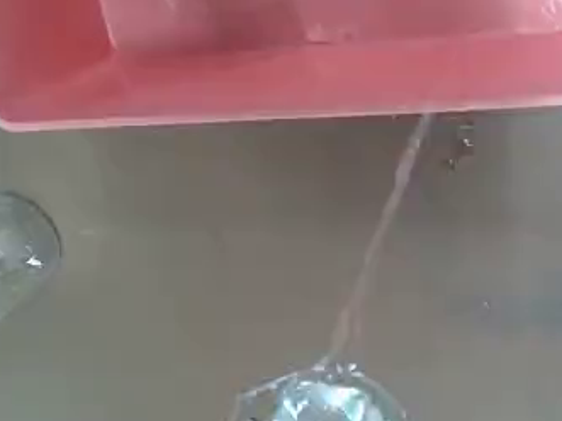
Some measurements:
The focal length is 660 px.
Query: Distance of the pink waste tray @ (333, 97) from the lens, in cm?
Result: about 28.1 centimeters
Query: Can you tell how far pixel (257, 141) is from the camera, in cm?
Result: about 40.4 centimeters
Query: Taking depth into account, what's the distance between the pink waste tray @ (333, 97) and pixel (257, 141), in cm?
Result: about 12.8 centimeters
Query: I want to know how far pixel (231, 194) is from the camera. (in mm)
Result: about 424 millimeters
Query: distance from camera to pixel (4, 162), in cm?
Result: about 46.8 centimeters
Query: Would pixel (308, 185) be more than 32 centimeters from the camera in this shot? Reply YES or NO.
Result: YES
